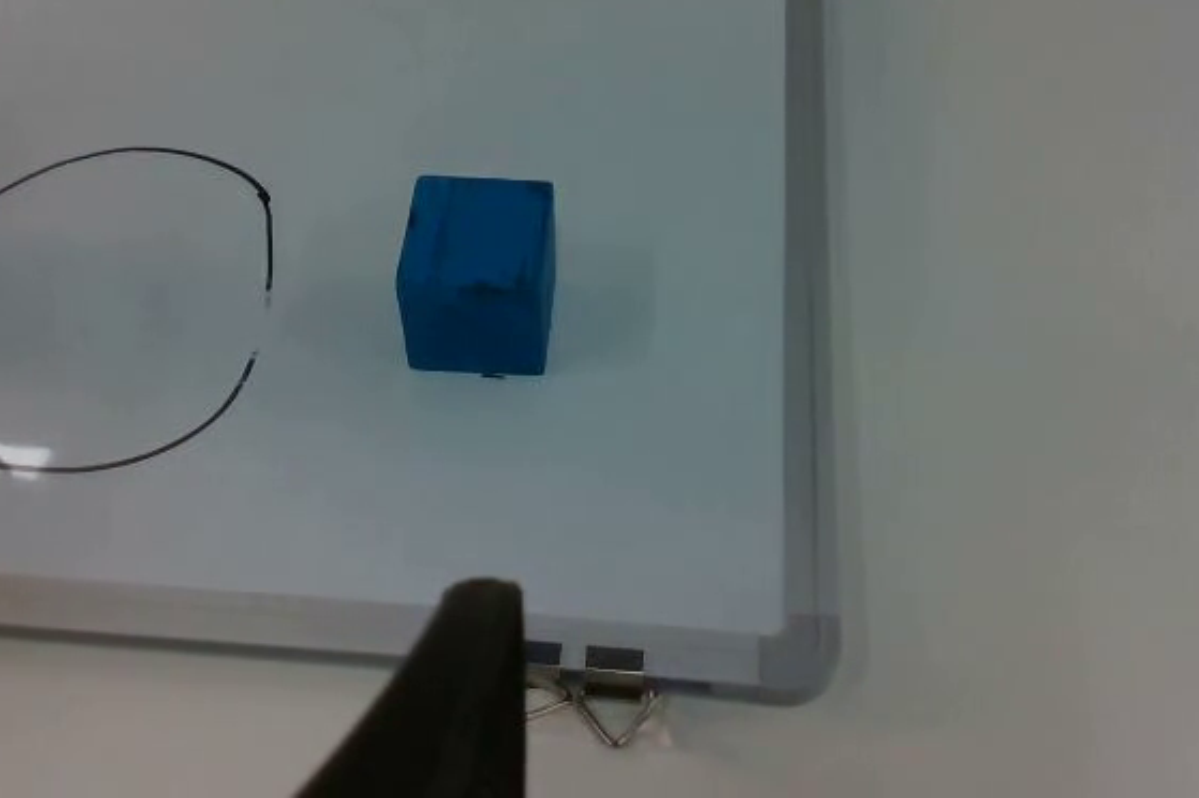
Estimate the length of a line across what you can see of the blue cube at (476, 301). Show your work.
Actual size ≈ 6.8 cm
Edges: (476, 179), (476, 374)
Apparent size = 374 - 179 = 195 px
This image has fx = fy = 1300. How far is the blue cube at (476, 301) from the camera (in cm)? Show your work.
Depth = focal length * actual size / apparent size = 1300 * 6.8 / 195 = 45.3 cm
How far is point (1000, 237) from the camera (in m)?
0.502
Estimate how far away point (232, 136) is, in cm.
54.4
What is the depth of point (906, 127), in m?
0.542
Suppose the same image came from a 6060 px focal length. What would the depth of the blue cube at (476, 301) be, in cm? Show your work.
Depth = focal length * actual size / apparent size = 6060 * 6.8 / 195 = 211.3 cm
